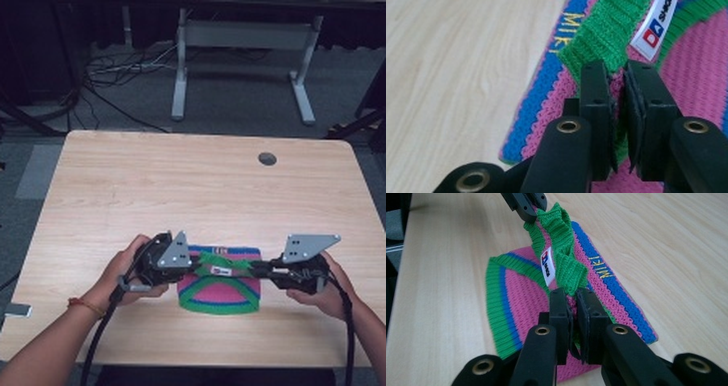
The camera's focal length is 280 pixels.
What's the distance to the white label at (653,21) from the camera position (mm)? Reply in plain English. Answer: Approximately 114 millimeters.
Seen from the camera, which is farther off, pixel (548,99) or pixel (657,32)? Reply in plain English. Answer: Pixel (548,99) is deeper.
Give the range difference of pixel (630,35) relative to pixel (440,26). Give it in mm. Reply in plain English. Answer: Something like -164 millimeters.
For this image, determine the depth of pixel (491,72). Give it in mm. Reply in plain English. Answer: Depth: 225 millimeters.
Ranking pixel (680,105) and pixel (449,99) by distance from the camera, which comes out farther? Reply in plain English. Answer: The more distant is pixel (449,99).
